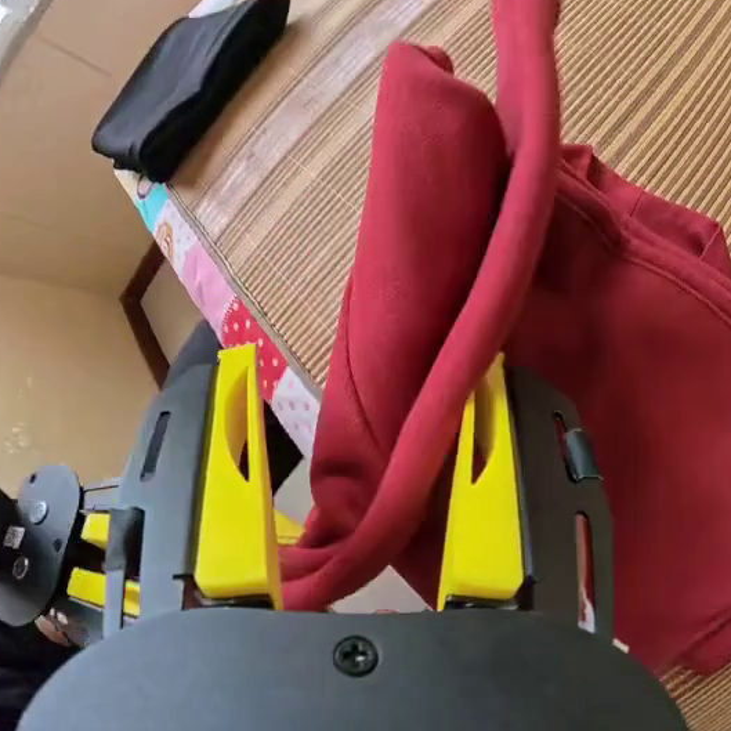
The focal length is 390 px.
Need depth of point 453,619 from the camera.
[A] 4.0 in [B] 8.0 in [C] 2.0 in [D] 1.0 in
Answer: [C]
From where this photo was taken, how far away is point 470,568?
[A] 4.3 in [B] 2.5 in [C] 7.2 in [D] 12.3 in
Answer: [B]
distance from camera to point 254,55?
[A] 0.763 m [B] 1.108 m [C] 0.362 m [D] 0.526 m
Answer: [C]
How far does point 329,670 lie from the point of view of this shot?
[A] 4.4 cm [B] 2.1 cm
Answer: [A]
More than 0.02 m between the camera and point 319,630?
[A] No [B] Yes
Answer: [B]
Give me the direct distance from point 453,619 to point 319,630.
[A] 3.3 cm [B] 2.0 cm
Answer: [B]
